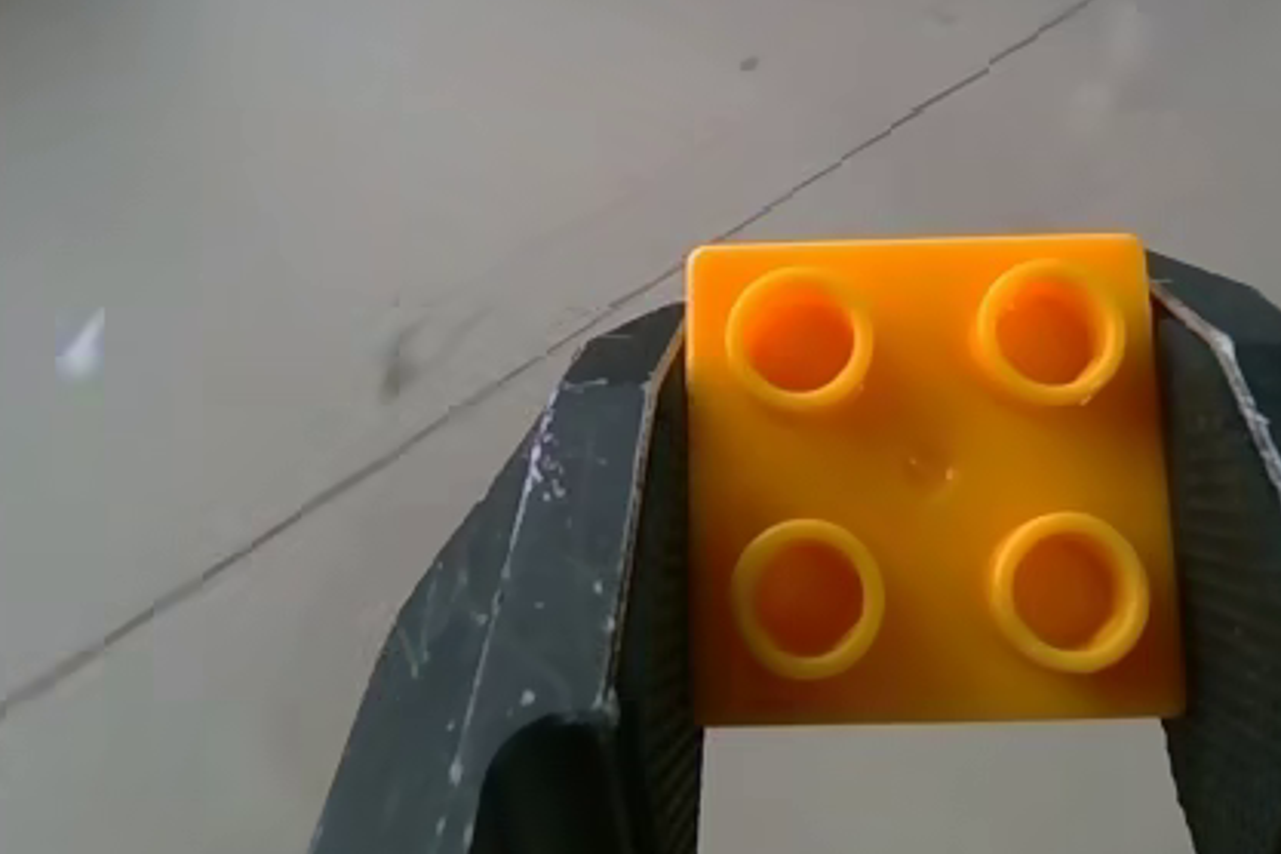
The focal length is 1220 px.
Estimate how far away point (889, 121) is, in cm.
26.8
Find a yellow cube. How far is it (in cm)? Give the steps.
Location: (932, 480)
Edges: (926, 241), (940, 720)
Apparent size = √((940 − 926)² + (720 − 241)²) = 479 px
Actual size ≈ 3.2 cm
Distance = focal length × actual size / apparent size = 1220 × 3.2 / 479 = 8.2 cm
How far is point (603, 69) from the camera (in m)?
0.27
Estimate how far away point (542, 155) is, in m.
0.25
